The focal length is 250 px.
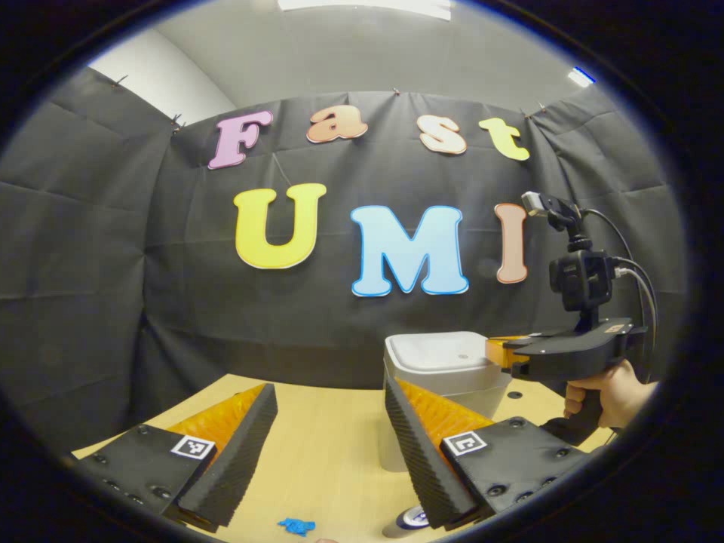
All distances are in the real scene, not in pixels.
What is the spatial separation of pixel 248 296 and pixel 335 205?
48.7cm

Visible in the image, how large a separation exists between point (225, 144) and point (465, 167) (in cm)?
104.2

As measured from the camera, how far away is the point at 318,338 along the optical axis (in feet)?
2.594

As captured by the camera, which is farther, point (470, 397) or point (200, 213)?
point (200, 213)

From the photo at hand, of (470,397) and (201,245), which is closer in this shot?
(470,397)

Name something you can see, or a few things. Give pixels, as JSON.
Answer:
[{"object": "blue crumpled paper", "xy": [296, 526]}, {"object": "white desktop bin", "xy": [441, 358]}, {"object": "pop can", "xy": [407, 519]}]

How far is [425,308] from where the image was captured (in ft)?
2.575

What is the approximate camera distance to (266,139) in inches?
32.81

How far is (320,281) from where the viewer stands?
79.0 centimetres

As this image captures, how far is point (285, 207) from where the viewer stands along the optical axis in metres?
0.820

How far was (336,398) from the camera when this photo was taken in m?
0.694

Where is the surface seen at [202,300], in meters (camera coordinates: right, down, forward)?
(-0.632, 0.130, 0.802)

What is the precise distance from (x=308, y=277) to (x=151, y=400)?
3.620 ft

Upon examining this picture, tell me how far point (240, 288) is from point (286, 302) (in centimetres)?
19.1

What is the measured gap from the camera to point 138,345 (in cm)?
70.5

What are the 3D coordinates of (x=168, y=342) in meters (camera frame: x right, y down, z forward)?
(-0.885, 0.377, 0.804)

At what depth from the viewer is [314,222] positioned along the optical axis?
0.798 metres
